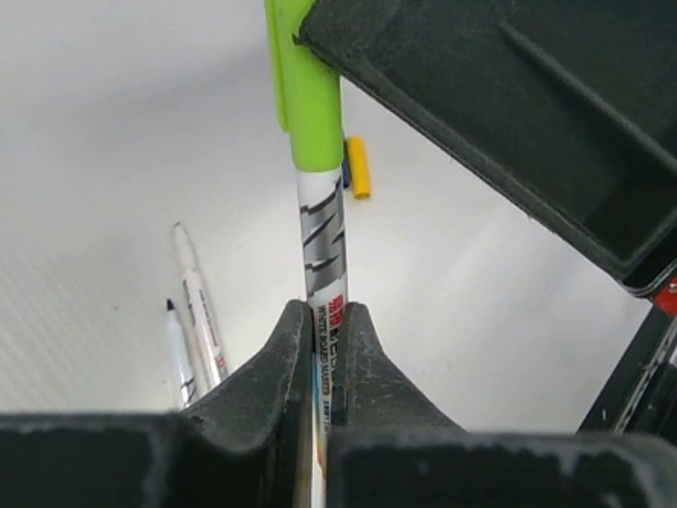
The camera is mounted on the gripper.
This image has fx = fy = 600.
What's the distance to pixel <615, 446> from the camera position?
3.4 cm
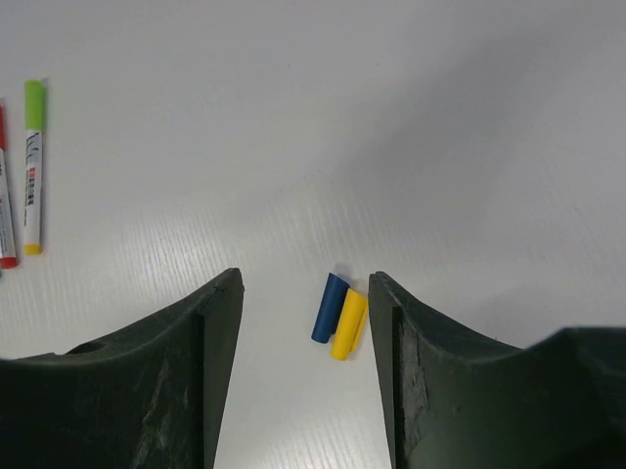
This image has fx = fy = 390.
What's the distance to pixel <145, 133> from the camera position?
28.5 cm
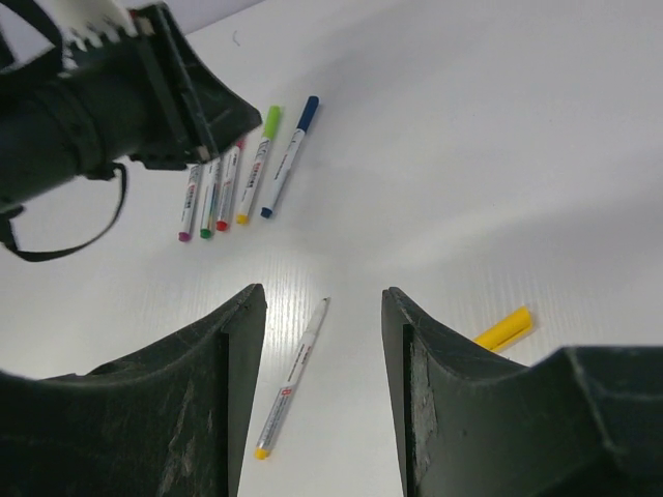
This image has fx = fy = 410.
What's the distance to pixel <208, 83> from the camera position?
29.1 cm
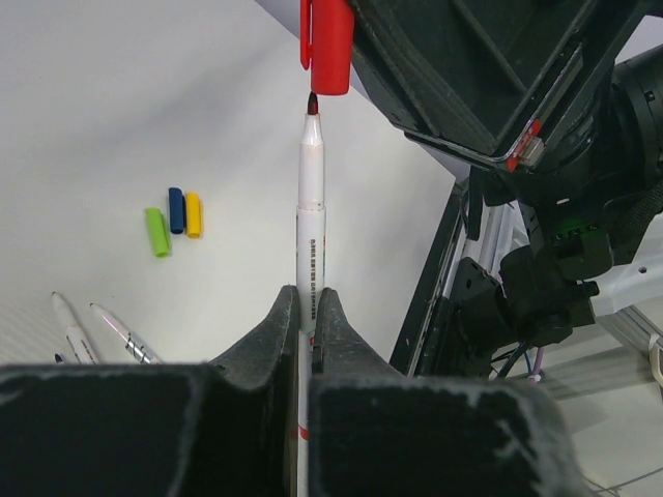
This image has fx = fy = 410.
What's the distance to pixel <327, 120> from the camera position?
53.0 cm
